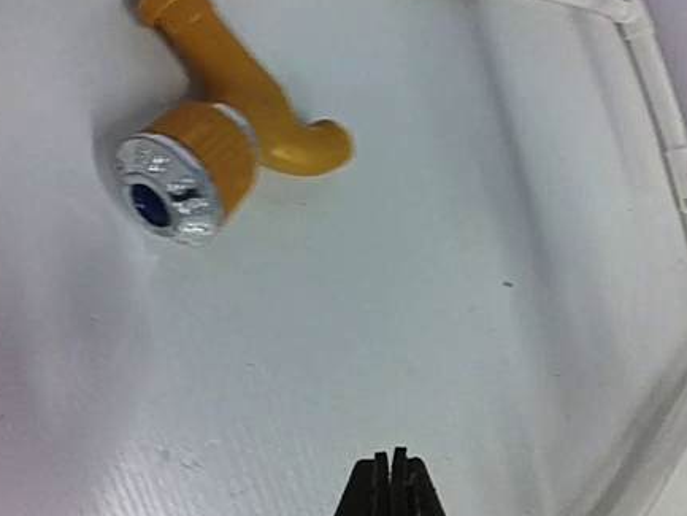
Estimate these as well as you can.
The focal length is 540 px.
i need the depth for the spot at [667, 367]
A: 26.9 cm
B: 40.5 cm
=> B
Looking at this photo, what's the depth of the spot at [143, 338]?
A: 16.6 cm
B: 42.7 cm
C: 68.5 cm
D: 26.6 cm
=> A
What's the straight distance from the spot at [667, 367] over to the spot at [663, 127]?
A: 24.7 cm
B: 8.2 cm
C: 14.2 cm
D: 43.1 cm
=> A
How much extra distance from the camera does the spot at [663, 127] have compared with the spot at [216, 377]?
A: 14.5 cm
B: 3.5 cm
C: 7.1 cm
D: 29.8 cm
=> D
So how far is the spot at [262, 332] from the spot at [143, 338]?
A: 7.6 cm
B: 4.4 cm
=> B
